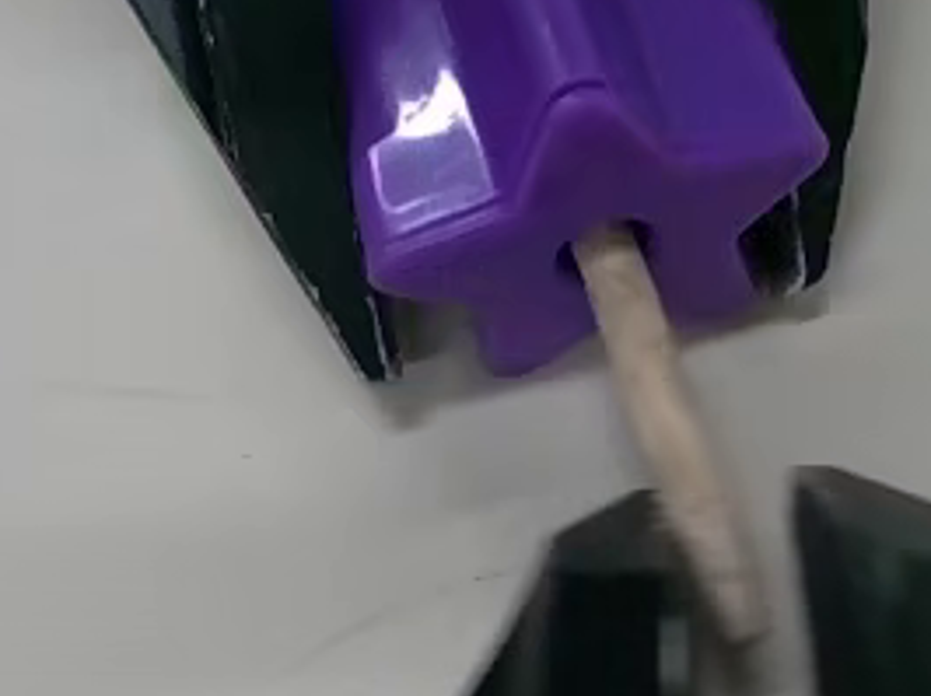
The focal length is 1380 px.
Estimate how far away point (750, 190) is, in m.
0.099
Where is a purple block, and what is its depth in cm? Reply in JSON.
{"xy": [561, 68], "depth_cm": 8.9}
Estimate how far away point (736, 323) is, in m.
0.114
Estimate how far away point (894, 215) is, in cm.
11.8
